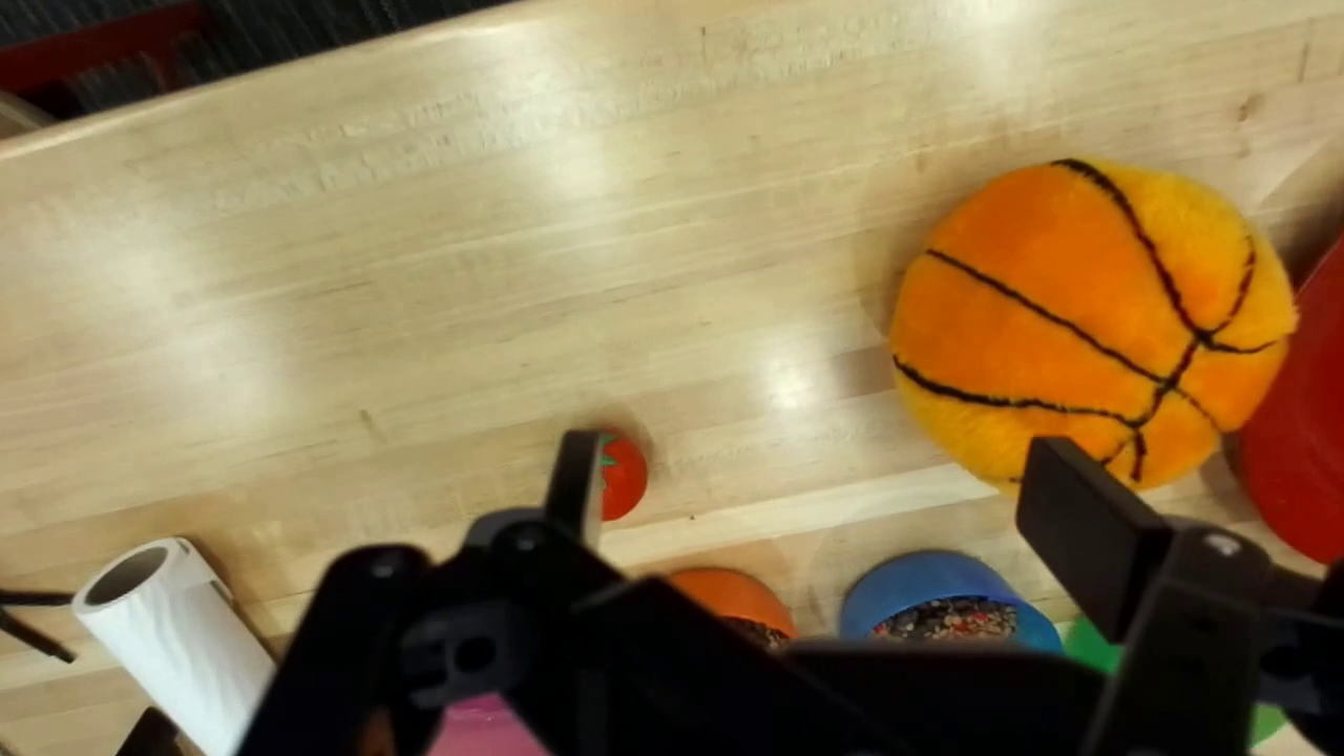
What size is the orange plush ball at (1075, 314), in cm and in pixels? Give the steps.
True size ≈ 12.7 cm
Endpoints: (964, 200), (1211, 455)
Size in pixels = √((1211 − 964)² + (455 − 200)²) = 355 px
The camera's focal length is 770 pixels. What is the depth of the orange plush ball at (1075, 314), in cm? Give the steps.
Depth = focal length × true size / size in pixels = 770 × 12.7 / 355 = 27.5 cm
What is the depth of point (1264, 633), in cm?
9.1
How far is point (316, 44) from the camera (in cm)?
131.9
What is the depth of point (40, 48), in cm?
94.0
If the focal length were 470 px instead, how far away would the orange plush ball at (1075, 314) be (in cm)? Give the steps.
Depth = focal length × true size / size in pixels = 470 × 12.7 / 355 = 16.8 cm
